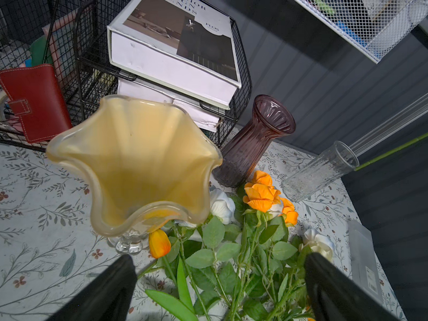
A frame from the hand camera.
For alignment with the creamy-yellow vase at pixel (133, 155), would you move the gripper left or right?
left
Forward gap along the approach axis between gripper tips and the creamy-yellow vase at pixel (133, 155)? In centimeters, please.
approximately 14.8 cm
